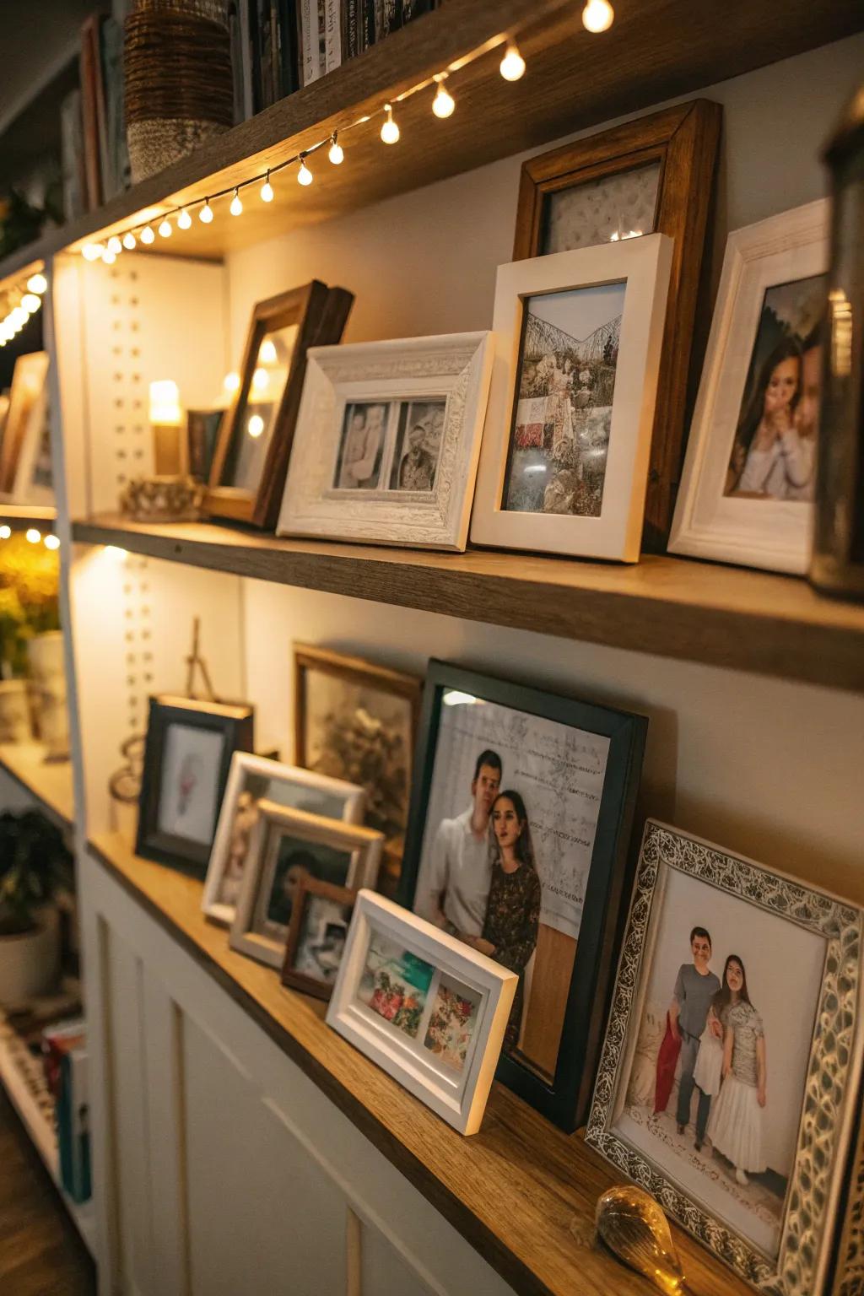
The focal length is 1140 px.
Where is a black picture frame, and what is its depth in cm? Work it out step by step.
Location: (597, 889)
Edge pixels: (524, 687), (582, 1122)
Apparent size = √((582 - 524)² + (1122 - 687)²) = 439 px
True size ≈ 33.5 cm
Distance = focal length × true size / apparent size = 1140 × 33.5 / 439 = 87.0 cm
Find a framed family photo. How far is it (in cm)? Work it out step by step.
Location: (529, 860)
Edge pixels: (501, 681), (568, 1128)
Apparent size = √((568 - 501)² + (1128 - 681)²) = 452 px
True size ≈ 36.6 cm
Distance = focal length × true size / apparent size = 1140 × 36.6 / 452 = 92.3 cm
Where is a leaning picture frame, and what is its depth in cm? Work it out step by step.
Location: (423, 1007)
Edge pixels: (358, 896), (484, 1109)
Apparent size = √((484 - 358)² + (1109 - 896)²) = 247 px
True size ≈ 20.2 cm
Distance = focal length × true size / apparent size = 1140 × 20.2 / 247 = 93.2 cm
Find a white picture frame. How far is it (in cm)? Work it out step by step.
Location: (726, 398)
Edge pixels: (726, 561), (769, 217)
Apparent size = √((769 - 726)² + (561 - 217)²) = 347 px
True size ≈ 23.7 cm
Distance = focal length × true size / apparent size = 1140 × 23.7 / 347 = 77.9 cm
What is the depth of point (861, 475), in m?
0.58
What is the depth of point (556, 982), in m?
0.90
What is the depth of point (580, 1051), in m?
0.86
